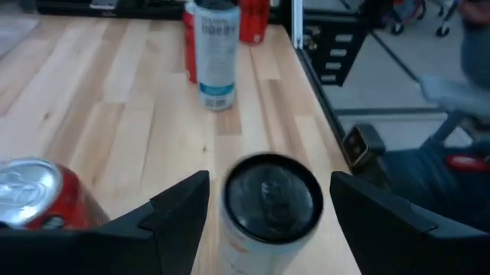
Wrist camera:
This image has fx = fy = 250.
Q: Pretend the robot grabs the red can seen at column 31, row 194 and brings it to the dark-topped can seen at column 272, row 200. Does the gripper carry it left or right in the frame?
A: Right.
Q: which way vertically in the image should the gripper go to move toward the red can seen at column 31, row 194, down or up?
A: Down.
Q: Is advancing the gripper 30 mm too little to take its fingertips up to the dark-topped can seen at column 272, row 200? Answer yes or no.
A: No.
